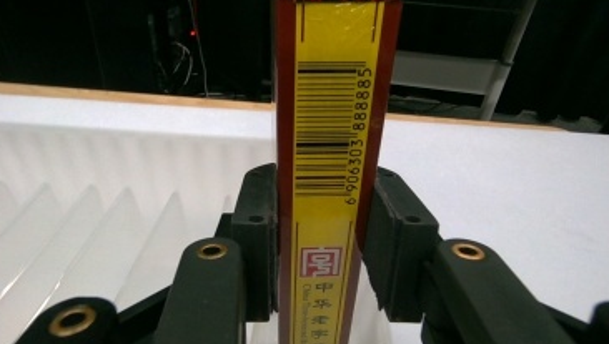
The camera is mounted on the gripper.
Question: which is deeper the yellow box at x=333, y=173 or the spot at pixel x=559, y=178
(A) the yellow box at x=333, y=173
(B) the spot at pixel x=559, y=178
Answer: (B) the spot at pixel x=559, y=178

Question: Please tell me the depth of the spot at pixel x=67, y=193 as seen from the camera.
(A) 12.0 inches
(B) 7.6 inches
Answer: (B) 7.6 inches

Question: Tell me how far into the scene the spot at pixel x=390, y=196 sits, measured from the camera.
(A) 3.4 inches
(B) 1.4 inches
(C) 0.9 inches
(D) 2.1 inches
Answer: (A) 3.4 inches

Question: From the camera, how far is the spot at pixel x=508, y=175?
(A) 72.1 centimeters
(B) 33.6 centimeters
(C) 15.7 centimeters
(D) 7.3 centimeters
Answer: (B) 33.6 centimeters

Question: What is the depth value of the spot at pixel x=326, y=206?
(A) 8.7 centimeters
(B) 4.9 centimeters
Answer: (A) 8.7 centimeters

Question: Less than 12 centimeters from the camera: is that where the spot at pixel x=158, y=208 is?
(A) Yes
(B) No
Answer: (B) No

